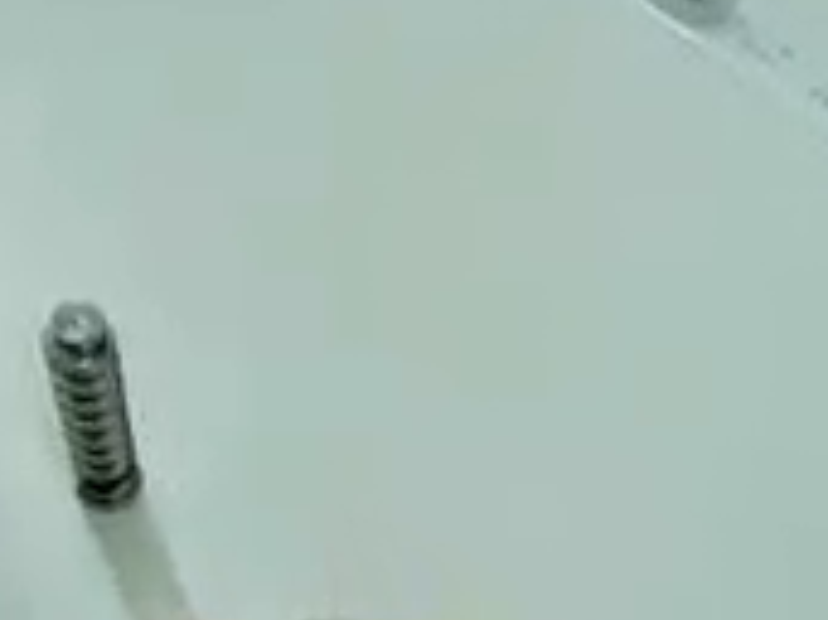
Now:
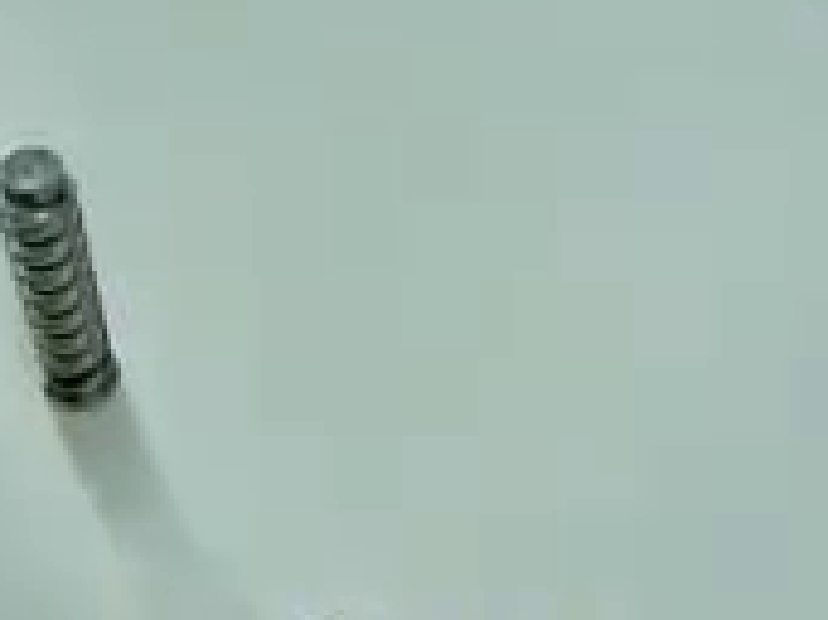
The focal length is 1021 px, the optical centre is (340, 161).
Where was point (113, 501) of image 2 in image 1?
[134, 587]
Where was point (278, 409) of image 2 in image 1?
[279, 517]
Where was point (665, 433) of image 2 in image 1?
[615, 554]
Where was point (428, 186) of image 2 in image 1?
[422, 314]
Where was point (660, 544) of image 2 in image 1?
out of view
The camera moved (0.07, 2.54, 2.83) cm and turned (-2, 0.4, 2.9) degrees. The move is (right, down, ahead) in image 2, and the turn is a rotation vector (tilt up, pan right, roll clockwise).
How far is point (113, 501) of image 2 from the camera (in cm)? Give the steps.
Match in image 1: (134, 587)
Lens distortion: too large to triangulate
Depth ~ 18.2 cm
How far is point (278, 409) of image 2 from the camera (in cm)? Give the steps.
Match in image 1: (279, 517)
Lens distortion: too large to triangulate
Depth ~ 20.0 cm
